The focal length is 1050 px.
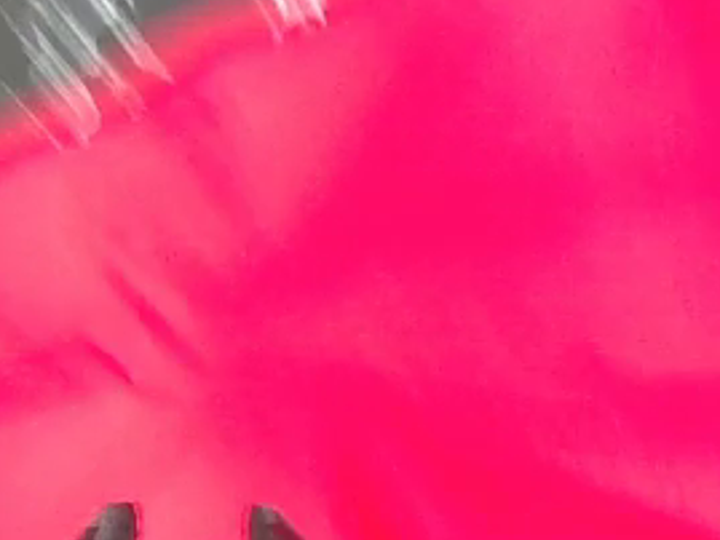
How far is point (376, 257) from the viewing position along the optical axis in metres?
0.304

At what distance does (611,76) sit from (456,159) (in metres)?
0.046

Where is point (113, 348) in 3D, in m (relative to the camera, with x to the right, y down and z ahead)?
(-0.073, 0.023, 0.304)

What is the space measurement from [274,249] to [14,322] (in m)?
0.081

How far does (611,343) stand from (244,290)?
10.2cm

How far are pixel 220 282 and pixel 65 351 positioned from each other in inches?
2.01

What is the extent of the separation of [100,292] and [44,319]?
1.9 cm

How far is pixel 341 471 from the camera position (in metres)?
0.297

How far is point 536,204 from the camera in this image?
303 millimetres

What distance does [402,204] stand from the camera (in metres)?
0.306

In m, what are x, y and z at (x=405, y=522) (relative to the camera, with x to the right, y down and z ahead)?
(0.013, 0.071, 0.294)

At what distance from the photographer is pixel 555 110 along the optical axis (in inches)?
12.06

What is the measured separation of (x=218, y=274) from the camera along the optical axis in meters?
0.307

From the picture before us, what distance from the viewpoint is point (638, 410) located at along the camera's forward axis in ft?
0.956

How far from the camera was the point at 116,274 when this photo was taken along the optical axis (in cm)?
30.6

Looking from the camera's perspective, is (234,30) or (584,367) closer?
(584,367)

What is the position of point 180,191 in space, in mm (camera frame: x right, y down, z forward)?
(-53, -23, 311)

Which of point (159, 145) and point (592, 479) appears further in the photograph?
point (159, 145)

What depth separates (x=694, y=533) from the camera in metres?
0.286

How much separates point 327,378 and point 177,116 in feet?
0.298

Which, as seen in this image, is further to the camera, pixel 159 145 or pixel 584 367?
pixel 159 145
